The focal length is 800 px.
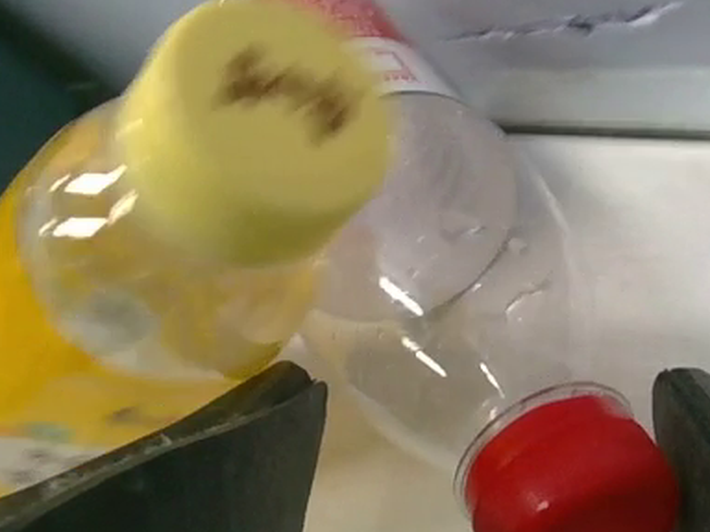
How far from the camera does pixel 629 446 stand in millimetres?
111

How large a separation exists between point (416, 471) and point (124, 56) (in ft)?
1.234

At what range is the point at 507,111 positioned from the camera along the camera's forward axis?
0.236 m

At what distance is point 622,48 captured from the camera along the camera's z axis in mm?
205

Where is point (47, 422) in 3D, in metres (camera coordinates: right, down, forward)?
(-0.053, 0.028, 0.152)

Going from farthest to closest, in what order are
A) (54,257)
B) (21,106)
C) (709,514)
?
(21,106)
(54,257)
(709,514)

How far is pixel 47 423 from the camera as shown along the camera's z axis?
15.2cm

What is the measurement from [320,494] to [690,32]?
15.2cm

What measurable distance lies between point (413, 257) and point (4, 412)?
0.077 m

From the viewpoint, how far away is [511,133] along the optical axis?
23.1 cm

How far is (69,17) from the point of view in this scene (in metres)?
0.484

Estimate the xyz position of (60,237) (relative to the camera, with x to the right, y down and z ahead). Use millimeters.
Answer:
(-43, -4, 129)

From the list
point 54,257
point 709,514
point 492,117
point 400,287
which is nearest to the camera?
point 709,514

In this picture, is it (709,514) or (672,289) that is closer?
(709,514)

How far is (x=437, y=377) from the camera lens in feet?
0.482

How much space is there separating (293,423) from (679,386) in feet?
0.211

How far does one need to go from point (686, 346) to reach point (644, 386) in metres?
0.012

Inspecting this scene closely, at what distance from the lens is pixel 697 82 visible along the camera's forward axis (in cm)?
18.8

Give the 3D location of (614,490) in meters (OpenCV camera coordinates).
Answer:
(0.037, 0.032, 0.108)

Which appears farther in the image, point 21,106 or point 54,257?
point 21,106

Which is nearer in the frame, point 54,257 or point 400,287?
point 54,257

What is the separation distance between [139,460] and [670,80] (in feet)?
0.530

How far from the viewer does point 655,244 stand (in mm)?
173
